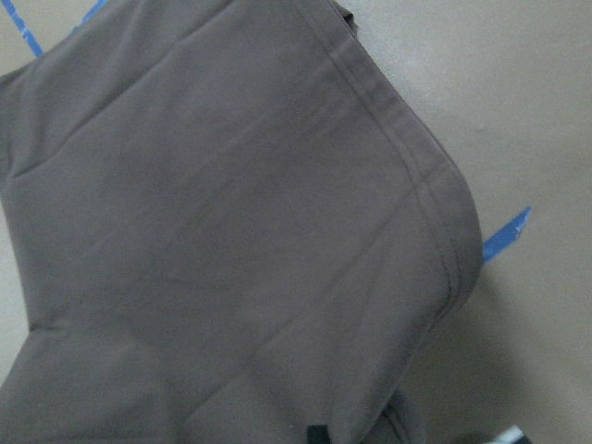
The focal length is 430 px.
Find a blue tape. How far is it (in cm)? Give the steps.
Position in the image: (506, 236)
Opposite edges: (483, 255), (527, 218)
Size in pixels = sqrt((527 - 483)^2 + (255 - 218)^2) = 57 px
Actual size: about 3.3 cm
Distance from the camera = focal length * actual size / size in pixels = 430 * 3.3 / 57 = 24.9 cm
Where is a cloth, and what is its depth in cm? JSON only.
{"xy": [245, 236], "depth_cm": 29.0}
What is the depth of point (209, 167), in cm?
30.8
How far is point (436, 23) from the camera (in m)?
0.289
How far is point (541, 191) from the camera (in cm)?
24.8
